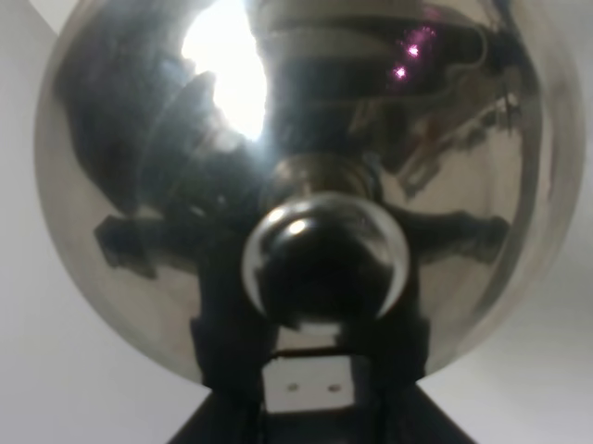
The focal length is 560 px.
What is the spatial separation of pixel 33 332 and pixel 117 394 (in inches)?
2.29

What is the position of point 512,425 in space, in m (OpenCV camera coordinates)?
(0.090, 0.085, 0.235)

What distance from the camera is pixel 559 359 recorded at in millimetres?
204

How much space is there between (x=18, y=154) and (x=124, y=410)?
0.542 ft

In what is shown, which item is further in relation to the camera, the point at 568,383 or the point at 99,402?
the point at 99,402

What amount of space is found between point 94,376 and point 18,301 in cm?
6.1

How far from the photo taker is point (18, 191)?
1.114 feet

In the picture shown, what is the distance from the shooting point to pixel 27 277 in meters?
0.326

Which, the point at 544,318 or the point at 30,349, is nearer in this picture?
the point at 544,318

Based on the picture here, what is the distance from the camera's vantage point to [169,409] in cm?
33.1

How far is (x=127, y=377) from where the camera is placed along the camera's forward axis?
328mm

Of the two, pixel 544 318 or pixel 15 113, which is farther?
pixel 15 113

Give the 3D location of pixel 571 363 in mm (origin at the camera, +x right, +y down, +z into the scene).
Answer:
(98, 51, 203)

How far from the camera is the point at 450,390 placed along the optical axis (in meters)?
0.249

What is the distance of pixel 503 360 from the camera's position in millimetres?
221

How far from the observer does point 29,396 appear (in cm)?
31.3

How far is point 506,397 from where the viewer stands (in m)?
0.230

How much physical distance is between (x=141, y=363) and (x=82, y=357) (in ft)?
0.106

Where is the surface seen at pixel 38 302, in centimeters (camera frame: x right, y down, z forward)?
(-14.6, 4.7, 32.5)

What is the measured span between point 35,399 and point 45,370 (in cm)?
1.6

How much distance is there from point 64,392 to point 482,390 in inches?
8.76
